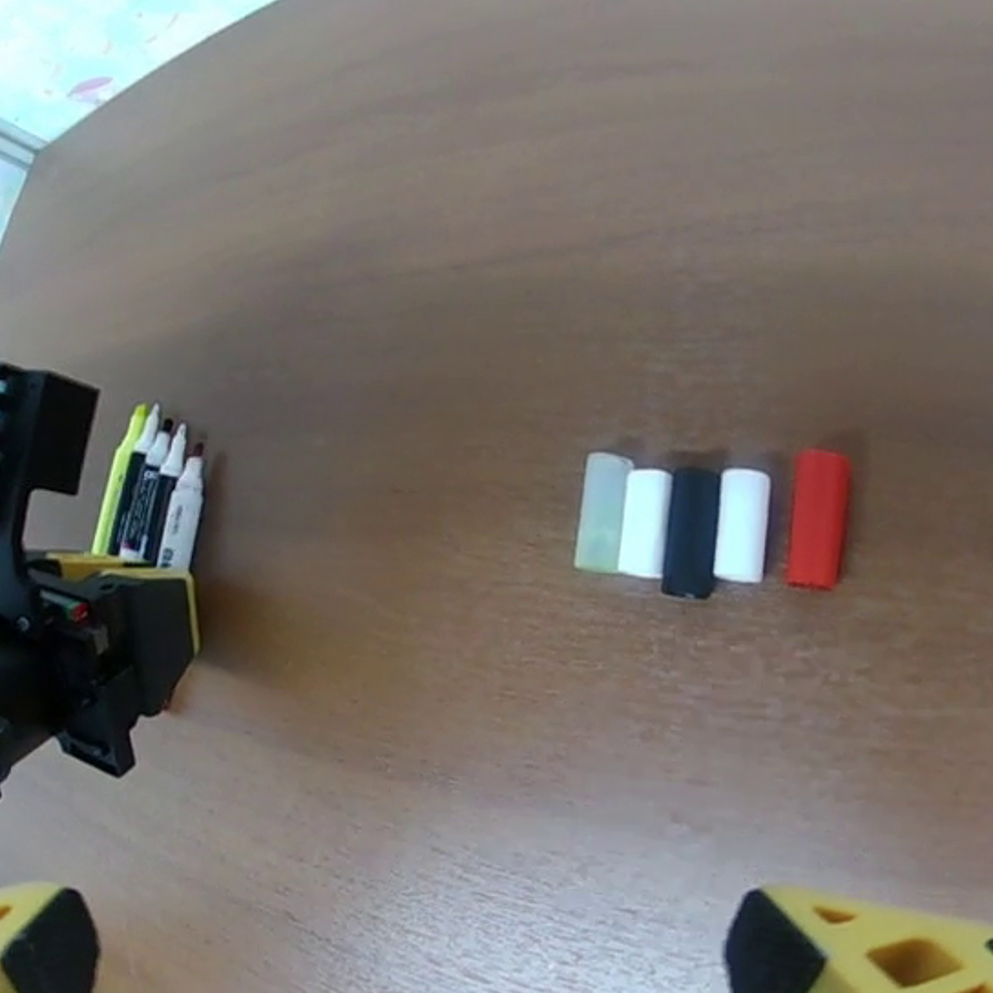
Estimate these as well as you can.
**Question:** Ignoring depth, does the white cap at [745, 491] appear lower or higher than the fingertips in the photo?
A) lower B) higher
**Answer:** B) higher

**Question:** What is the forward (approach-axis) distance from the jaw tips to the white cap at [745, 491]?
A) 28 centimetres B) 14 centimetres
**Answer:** B) 14 centimetres

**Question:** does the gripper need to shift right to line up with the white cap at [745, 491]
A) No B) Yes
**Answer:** B) Yes

